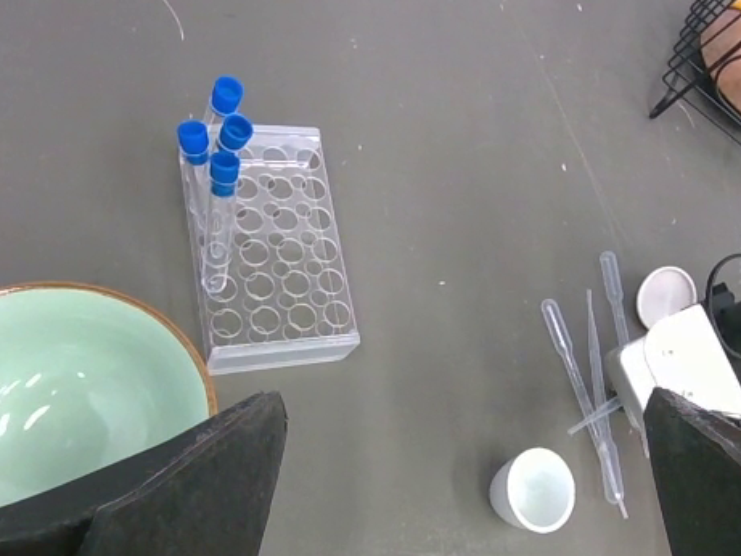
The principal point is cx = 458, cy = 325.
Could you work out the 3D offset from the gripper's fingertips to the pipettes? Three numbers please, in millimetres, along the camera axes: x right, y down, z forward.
(96, 16, 293)
